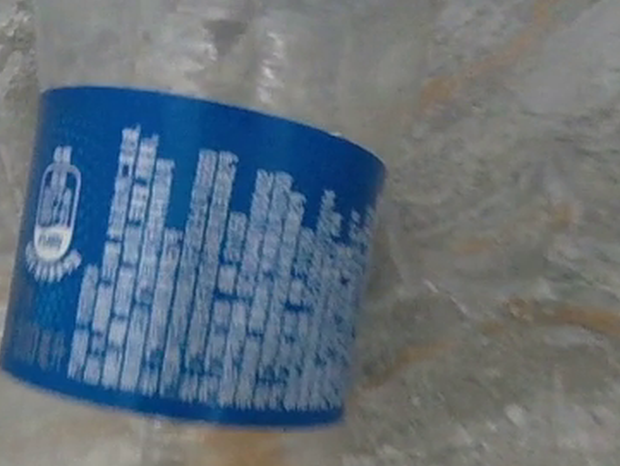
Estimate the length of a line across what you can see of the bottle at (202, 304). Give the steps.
Actual size: about 5.0 cm
Opposite edges: (14, 275), (354, 328)
Size in pixels = sqrt((354 - 14)^2 + (328 - 275)^2) = 344 px
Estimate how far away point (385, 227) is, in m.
0.133
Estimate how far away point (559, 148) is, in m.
0.122
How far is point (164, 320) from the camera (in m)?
0.086
